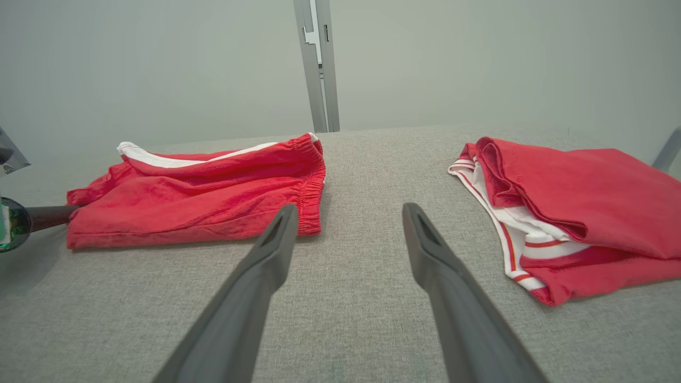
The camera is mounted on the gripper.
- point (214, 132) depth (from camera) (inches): 29.3
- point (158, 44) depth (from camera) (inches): 24.1
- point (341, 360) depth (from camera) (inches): 6.2
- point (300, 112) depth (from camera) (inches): 28.0
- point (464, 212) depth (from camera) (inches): 9.5
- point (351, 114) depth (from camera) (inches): 28.3
